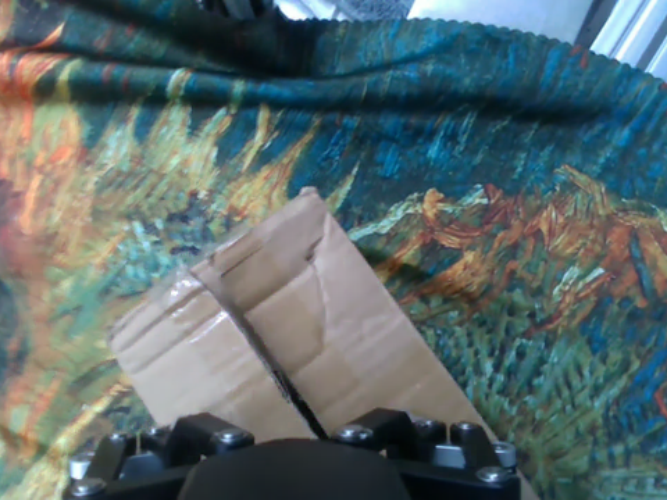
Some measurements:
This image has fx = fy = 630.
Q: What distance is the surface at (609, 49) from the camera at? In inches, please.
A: about 16.5 inches
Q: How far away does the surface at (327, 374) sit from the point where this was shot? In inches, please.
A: about 10.1 inches
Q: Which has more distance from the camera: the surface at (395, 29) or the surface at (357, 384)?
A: the surface at (395, 29)
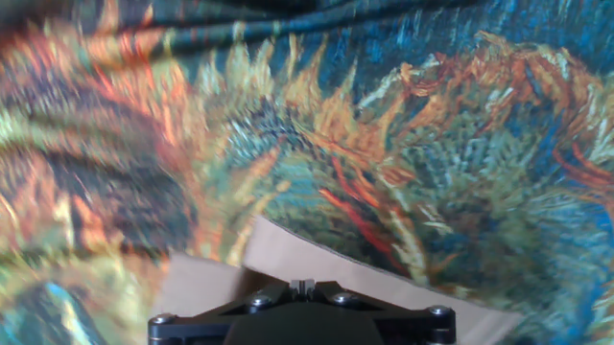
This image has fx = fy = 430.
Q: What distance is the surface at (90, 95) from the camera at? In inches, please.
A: about 19.0 inches
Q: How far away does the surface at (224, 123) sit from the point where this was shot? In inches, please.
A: about 18.9 inches
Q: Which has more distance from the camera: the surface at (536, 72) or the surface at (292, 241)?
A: the surface at (536, 72)
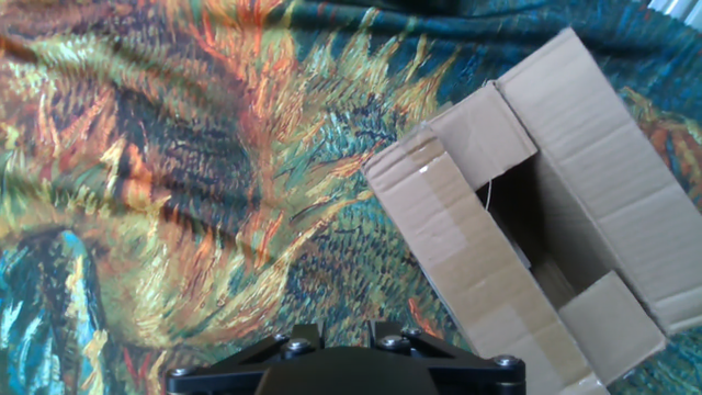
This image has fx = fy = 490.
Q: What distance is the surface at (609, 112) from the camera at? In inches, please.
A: about 12.0 inches
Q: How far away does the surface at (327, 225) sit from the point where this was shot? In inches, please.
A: about 18.8 inches
